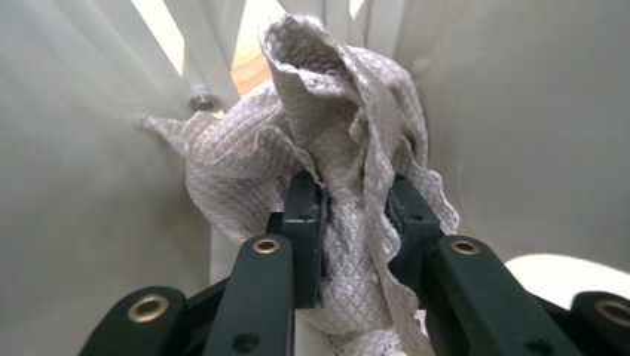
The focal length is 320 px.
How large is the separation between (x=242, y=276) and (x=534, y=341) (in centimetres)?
5.0

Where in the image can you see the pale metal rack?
[201, 57]

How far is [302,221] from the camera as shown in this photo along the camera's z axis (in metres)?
0.077

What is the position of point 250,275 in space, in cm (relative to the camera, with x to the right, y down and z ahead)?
(-1.3, 1.9, 6.3)

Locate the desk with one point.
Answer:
[248,70]

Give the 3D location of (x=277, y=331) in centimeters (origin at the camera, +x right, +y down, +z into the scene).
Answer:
(-0.6, 2.4, 5.1)

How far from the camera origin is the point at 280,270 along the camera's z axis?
64mm

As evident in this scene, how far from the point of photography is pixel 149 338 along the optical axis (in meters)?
0.051

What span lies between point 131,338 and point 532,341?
0.062m

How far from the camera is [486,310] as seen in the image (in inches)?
2.13

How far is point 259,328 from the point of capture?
0.168ft

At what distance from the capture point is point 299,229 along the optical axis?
0.077 metres

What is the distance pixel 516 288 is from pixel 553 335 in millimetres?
10

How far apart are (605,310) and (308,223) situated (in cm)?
5.9

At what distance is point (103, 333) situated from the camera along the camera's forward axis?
0.052 metres

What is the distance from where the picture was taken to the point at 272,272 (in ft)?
0.208
